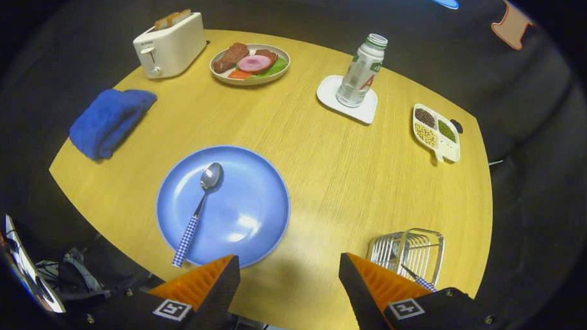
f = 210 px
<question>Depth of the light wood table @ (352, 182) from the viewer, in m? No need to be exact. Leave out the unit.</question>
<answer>0.34</answer>
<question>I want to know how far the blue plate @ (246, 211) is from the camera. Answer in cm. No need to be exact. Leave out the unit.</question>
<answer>29</answer>
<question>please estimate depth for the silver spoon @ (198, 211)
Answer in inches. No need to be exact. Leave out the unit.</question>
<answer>11</answer>
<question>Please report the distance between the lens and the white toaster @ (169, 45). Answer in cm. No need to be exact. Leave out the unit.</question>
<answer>31</answer>
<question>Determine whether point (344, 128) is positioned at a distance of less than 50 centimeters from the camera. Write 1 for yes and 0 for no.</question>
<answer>1</answer>
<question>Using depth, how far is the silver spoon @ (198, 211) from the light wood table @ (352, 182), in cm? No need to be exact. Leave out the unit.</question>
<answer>25</answer>
